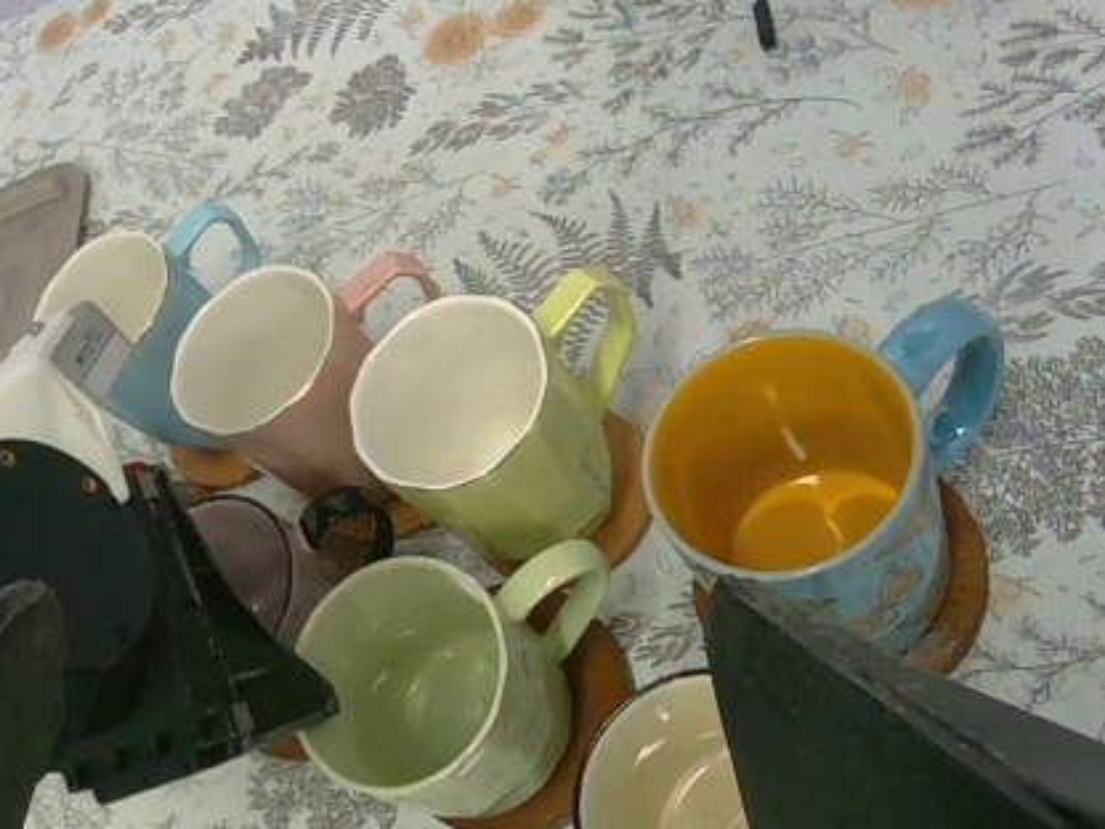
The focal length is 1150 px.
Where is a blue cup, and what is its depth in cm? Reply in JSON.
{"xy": [795, 458], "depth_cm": 44.0}
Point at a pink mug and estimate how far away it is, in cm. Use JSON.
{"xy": [272, 354], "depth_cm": 50.7}
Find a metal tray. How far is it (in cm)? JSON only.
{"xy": [14, 245], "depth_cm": 81.7}
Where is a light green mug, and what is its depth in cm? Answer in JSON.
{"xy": [436, 726], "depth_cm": 45.9}
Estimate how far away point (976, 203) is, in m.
0.494
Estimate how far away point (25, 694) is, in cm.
13.7
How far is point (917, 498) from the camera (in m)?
0.339
